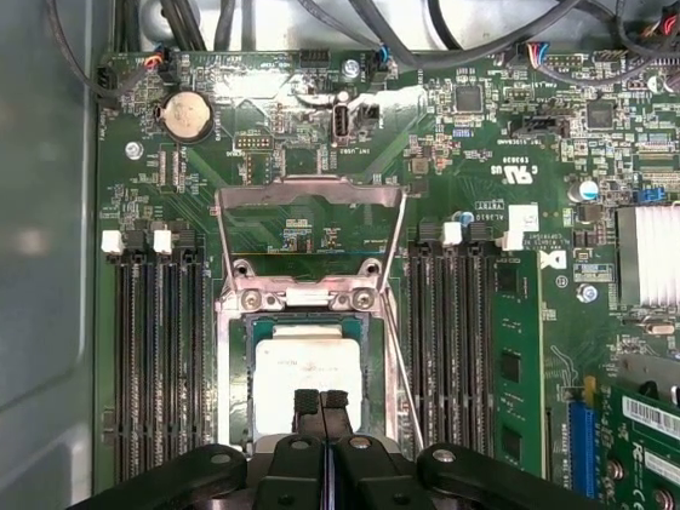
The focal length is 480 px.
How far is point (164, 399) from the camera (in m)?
0.200
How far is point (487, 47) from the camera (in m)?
0.204
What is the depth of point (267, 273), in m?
0.205
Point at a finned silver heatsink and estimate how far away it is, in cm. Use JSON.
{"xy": [651, 231], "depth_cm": 19.4}
